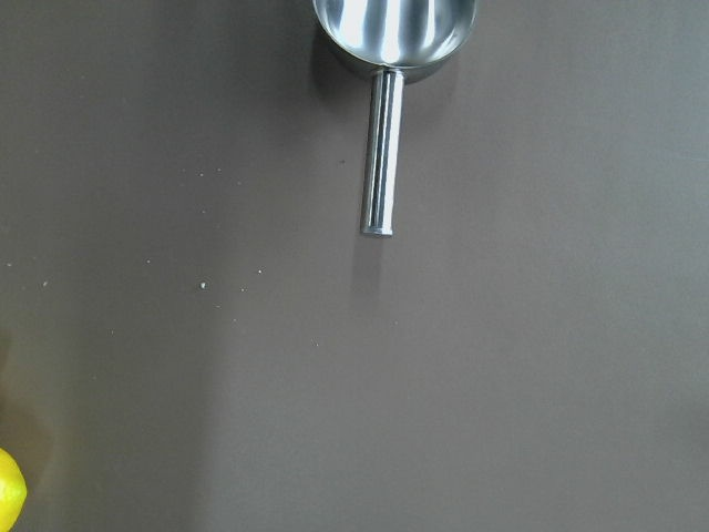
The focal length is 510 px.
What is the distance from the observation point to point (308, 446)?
34.0 cm

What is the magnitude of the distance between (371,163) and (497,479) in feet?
0.761

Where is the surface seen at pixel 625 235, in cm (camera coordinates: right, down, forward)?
(18.8, -2.0, 35.7)

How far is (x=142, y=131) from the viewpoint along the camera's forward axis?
1.068 feet

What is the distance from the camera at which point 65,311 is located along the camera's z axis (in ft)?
1.064

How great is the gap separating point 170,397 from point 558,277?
0.272 m

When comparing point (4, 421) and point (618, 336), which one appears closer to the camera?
point (4, 421)

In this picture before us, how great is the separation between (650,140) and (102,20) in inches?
14.69

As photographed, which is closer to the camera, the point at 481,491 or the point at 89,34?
the point at 89,34

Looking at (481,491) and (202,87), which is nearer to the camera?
(202,87)

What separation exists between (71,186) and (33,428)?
0.509 ft

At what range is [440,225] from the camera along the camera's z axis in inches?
13.58

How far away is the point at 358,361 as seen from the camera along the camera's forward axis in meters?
0.342

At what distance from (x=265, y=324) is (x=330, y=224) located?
7.8 centimetres

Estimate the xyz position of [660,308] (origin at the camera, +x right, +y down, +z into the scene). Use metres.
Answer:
(0.215, 0.031, 0.360)

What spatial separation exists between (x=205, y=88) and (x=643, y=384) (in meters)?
0.360

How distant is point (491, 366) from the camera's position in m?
0.350

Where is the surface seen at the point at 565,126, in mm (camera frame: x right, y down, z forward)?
(144, -94, 351)

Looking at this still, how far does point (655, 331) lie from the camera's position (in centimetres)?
36.1

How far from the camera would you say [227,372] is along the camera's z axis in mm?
334

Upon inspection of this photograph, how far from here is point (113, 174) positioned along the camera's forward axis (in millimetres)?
325
